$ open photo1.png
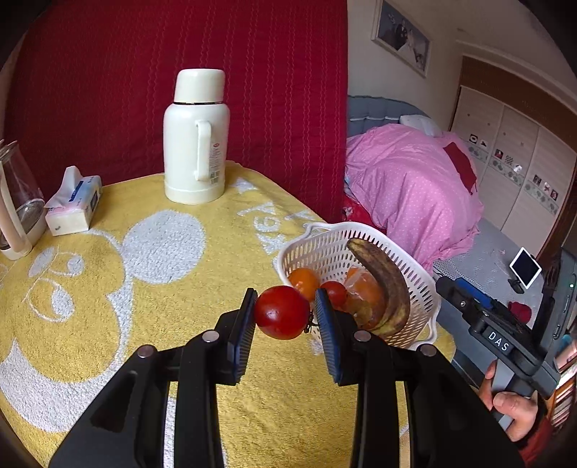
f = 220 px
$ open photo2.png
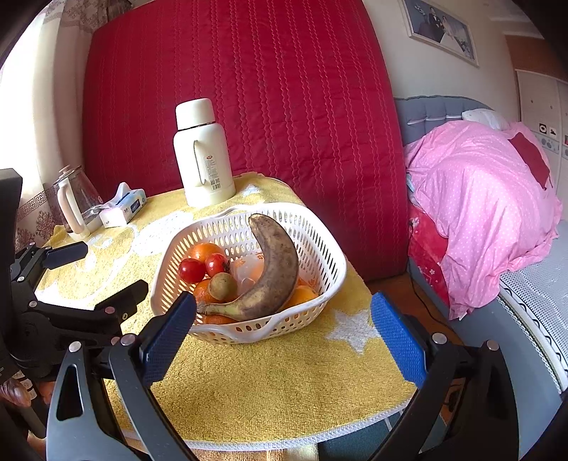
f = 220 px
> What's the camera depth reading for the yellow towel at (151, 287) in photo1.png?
That's 22.9 cm.
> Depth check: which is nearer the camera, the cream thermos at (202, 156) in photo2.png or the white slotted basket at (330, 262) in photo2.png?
The white slotted basket is closer to the camera.
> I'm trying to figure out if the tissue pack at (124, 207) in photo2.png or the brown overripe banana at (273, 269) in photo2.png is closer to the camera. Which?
Pretty sure it's the brown overripe banana.
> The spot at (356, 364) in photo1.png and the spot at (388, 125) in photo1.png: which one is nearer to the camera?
Going with the spot at (356, 364) in photo1.png.
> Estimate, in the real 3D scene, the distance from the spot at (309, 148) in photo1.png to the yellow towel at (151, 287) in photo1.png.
roughly 98.9 cm
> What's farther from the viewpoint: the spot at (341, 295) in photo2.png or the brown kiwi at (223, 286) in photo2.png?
It's the spot at (341, 295) in photo2.png.
